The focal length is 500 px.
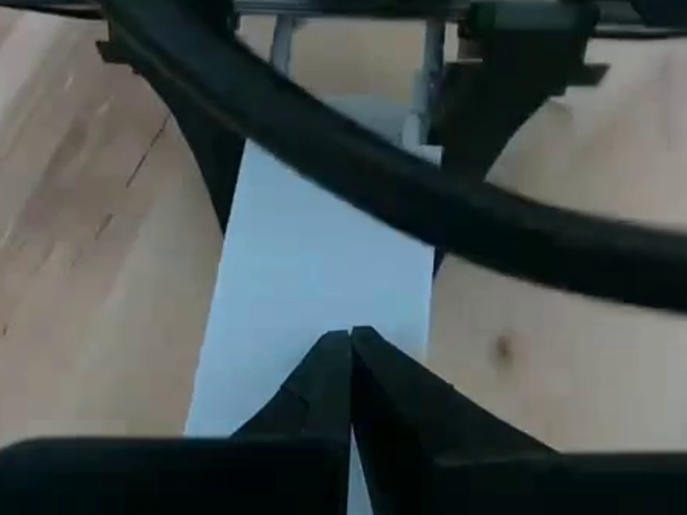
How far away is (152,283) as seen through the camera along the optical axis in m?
0.147

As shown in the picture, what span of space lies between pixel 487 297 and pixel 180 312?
3.60 inches

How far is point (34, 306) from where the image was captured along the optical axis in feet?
0.470

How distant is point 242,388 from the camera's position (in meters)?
0.098

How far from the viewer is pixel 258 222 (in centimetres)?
10.9

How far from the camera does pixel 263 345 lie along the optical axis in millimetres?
100

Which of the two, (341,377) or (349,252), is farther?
(349,252)

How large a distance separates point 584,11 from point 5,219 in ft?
0.546

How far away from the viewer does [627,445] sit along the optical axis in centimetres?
14.3

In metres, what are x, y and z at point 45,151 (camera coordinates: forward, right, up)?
(0.157, -0.100, 0.035)

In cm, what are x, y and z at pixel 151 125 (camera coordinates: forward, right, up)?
(16.2, -6.5, 4.4)

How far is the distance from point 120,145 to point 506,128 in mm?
119

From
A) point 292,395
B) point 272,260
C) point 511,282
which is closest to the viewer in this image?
point 292,395

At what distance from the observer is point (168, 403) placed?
13.8 cm

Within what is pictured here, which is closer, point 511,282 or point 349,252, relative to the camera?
point 349,252

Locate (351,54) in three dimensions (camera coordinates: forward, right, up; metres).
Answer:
(0.173, 0.002, 0.070)

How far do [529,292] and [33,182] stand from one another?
0.160 meters

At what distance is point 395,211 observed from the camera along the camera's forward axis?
57 millimetres

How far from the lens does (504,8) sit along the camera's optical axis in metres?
0.100

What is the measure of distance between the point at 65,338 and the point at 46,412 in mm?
21

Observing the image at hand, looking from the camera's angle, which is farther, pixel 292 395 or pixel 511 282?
pixel 511 282

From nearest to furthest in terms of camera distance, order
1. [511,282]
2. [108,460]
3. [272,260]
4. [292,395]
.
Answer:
1. [108,460]
2. [292,395]
3. [272,260]
4. [511,282]

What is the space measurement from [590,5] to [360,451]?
0.306 ft
